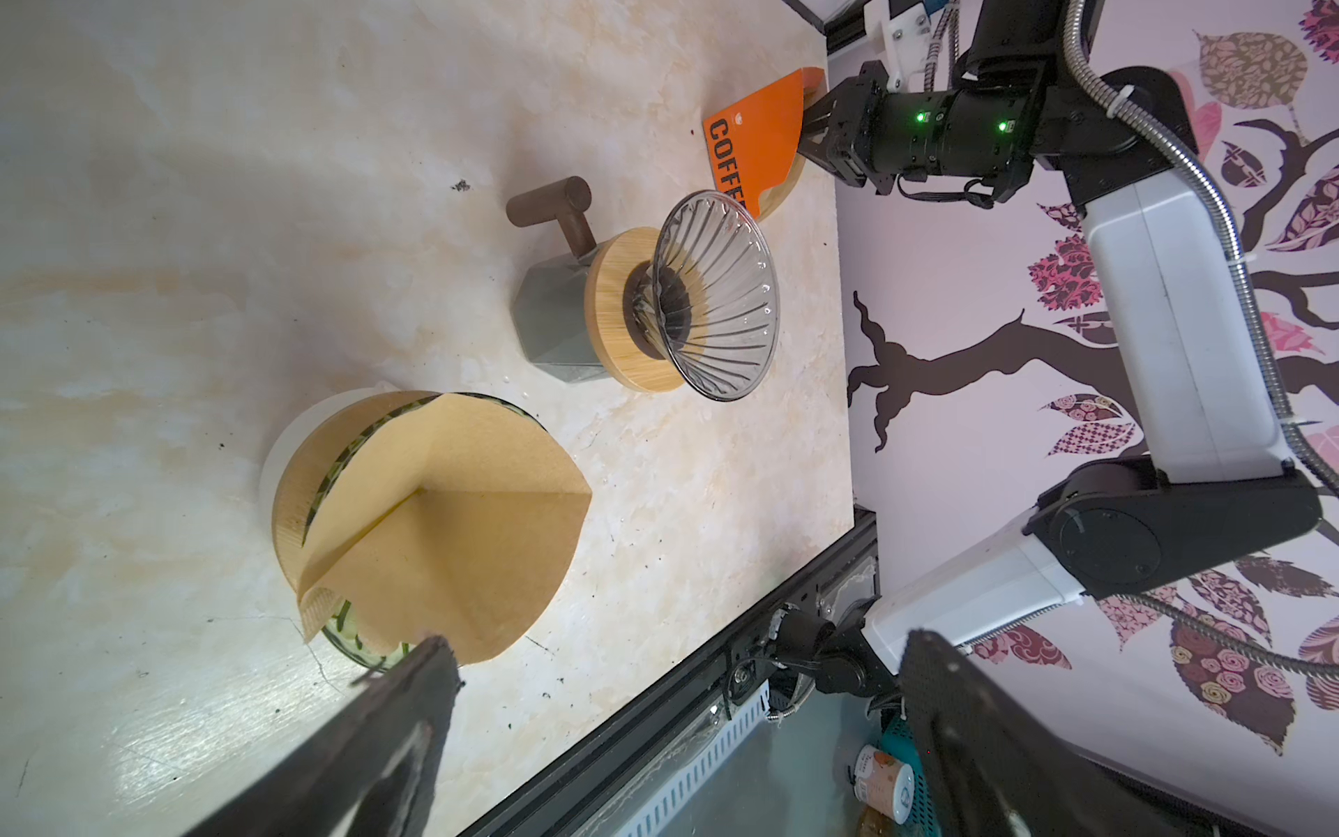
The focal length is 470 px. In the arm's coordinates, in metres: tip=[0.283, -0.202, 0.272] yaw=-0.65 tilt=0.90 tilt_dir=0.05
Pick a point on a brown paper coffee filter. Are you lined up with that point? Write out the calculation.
Brown paper coffee filter: pixel (464, 529)
Going straight down, the gripper lands at: (424, 541)
Gap right in the picture ~ 0.017 m
Gap up in the picture ~ 0.003 m
Picture right, in the arm's axes = (cos(yaw), sin(yaw)) = (cos(-0.65), sin(-0.65)) = (0.796, -0.605)
Picture up, in the arm's axes = (-sin(yaw), cos(yaw)) = (0.605, 0.796)
Move = gap right * picture right + gap up * picture up = 0.017 * (0.796, -0.605) + 0.003 * (0.605, 0.796) = (0.015, -0.008) m
Target = tip + move = (0.283, -0.202) + (0.015, -0.008) = (0.298, -0.210) m
Length of the move = sqrt(0.015**2 + (-0.008)**2) = 0.017 m
Lined up (within 0.02 m)? 0.017 < 0.02, so yes
